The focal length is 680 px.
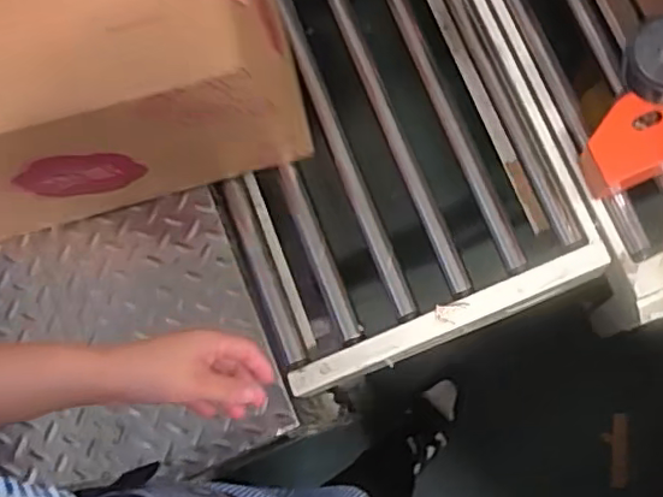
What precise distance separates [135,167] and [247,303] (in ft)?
0.688

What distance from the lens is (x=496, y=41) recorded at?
0.897 metres

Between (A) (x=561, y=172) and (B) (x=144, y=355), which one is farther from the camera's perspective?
(A) (x=561, y=172)

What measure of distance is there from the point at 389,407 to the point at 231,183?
1.800 ft

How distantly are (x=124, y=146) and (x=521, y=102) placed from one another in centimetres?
48.2

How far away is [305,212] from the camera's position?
90.3cm

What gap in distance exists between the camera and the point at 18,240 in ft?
3.162

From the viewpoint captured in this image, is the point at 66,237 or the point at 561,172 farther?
the point at 66,237

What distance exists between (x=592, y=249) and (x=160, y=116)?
0.503 meters

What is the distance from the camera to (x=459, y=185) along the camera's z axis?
128.2 cm

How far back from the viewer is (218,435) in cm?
87.0

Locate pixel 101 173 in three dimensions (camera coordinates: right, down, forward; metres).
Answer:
(-0.242, -0.083, 0.819)

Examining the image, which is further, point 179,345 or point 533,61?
point 533,61

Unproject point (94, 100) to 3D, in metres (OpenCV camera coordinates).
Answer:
(-0.208, -0.137, 0.681)

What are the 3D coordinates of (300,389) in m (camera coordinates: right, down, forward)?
(-0.031, 0.171, 0.865)

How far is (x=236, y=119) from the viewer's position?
29.25 inches

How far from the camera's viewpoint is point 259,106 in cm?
73.7

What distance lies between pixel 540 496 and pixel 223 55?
3.175 feet

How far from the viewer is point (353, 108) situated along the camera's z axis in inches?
54.78

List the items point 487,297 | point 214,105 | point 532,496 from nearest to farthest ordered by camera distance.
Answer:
point 214,105
point 487,297
point 532,496

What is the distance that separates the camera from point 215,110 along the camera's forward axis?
71.6cm

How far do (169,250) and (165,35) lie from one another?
0.335 meters

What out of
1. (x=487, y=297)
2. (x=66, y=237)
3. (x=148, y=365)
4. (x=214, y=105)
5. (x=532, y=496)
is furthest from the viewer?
(x=532, y=496)
